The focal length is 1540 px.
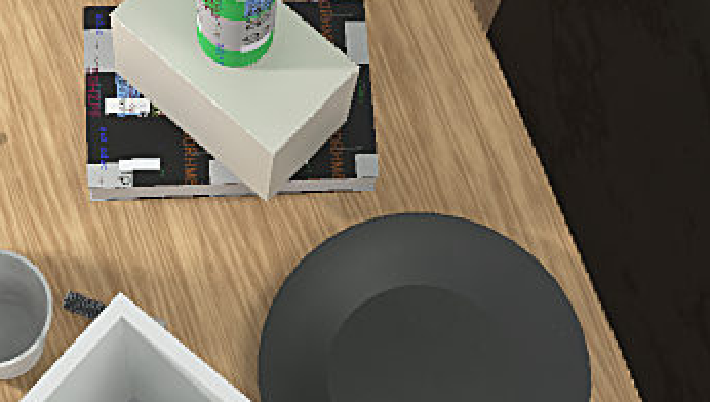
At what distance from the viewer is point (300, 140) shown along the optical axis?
1092 mm

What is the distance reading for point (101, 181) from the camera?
113.8 centimetres

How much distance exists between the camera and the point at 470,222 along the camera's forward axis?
3.824 feet

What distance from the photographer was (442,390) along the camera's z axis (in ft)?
3.728

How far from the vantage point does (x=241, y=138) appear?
107.7cm

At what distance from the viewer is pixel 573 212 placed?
1.799 m

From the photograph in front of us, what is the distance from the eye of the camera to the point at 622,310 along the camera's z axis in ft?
5.713

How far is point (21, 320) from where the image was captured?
1.121 meters
